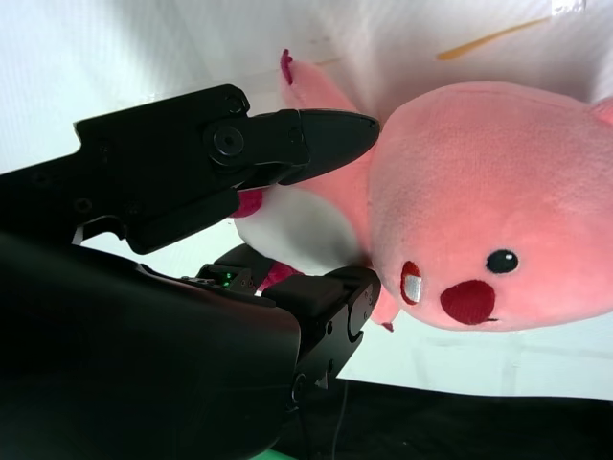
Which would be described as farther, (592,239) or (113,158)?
(592,239)

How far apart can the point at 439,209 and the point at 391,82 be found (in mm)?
80

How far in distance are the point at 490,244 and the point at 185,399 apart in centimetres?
11.7

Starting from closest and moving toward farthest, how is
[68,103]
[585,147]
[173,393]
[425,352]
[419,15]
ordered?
[173,393] < [585,147] < [419,15] < [68,103] < [425,352]

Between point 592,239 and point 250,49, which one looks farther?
point 250,49

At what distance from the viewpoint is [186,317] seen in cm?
6.4

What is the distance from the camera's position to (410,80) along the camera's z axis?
18.2cm

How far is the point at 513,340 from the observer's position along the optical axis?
1.041ft

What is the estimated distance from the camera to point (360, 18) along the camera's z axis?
0.553 ft

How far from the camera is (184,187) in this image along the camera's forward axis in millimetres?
82

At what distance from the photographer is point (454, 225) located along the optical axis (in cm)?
14.0

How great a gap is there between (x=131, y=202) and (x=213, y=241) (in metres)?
0.25

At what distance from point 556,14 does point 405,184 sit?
0.09 metres

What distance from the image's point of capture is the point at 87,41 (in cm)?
21.4

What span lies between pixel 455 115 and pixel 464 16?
0.165ft

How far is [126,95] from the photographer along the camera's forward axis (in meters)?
0.23

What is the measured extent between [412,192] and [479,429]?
2.348 feet

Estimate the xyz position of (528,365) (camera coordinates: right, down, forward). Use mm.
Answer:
(198, 120, 339)

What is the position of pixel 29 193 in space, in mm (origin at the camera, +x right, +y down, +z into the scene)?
(-49, -7, 65)

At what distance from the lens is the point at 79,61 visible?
0.23 m

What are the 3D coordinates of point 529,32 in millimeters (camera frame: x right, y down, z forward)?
(91, -83, 155)

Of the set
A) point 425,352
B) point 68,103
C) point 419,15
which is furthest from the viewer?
point 425,352

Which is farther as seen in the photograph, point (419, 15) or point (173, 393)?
point (419, 15)
